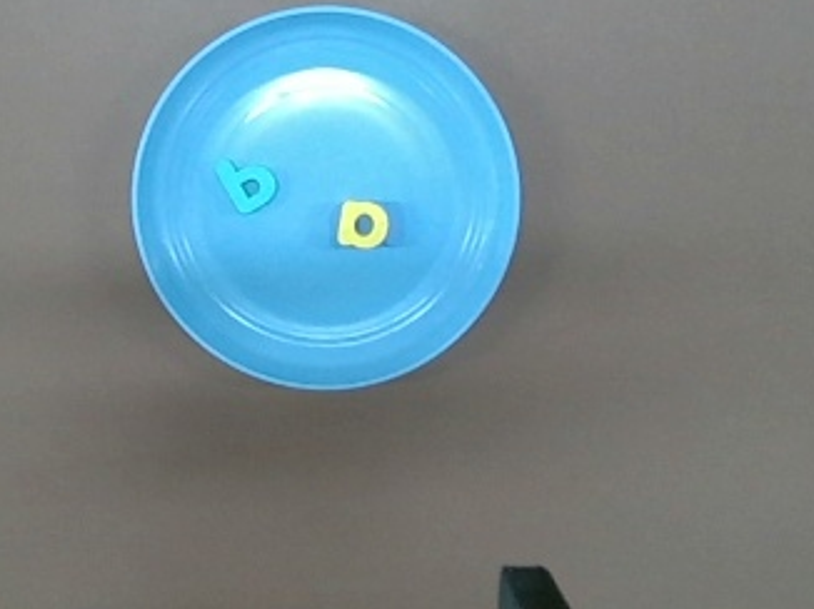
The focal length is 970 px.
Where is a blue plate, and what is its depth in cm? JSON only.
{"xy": [328, 175], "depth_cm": 51.1}
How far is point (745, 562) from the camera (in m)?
0.538
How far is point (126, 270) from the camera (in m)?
0.527
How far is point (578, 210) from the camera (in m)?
0.514
